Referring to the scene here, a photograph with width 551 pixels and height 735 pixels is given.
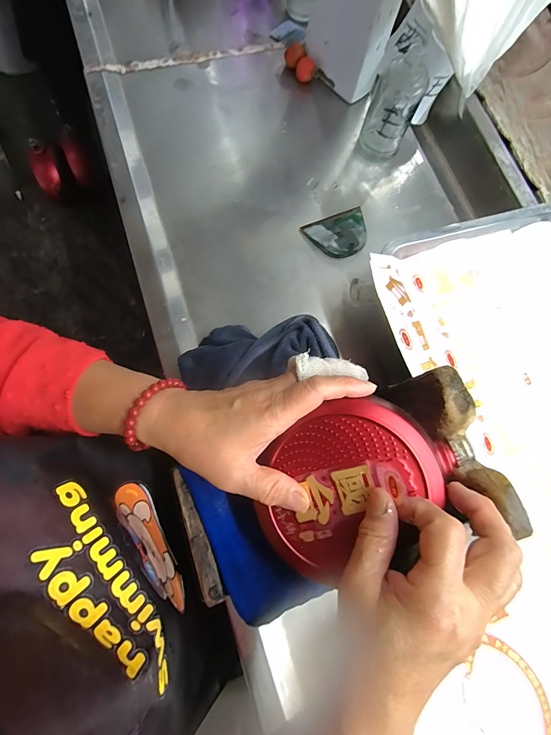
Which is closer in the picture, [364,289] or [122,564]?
[122,564]

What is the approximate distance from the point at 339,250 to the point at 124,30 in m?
0.467

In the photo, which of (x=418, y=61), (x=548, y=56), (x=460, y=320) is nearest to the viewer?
(x=460, y=320)

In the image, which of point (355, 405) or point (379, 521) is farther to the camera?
point (355, 405)

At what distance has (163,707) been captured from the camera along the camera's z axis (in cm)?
20.8

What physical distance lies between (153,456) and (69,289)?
0.647 meters

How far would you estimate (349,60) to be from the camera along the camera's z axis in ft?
1.414

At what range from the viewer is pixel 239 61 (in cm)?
48.2

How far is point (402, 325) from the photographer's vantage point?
308 mm

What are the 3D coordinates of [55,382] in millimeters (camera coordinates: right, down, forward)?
(-173, 12, 255)

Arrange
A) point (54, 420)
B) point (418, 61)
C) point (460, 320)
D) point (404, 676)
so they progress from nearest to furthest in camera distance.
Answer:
point (404, 676), point (54, 420), point (460, 320), point (418, 61)

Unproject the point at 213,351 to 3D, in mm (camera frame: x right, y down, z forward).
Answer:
(-61, -15, 317)

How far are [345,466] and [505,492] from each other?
0.346 feet

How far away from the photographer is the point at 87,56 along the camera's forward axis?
1.465ft

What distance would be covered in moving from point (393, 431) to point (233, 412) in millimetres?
111

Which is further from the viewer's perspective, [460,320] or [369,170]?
[369,170]

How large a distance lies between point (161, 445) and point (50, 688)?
0.125 meters

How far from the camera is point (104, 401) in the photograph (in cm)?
24.6

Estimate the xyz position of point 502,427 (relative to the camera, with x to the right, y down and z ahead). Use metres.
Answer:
(0.220, 0.059, 0.321)

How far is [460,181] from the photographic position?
486 millimetres

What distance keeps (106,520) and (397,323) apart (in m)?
0.293

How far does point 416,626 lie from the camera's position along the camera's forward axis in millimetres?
162

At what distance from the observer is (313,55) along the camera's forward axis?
0.466 m
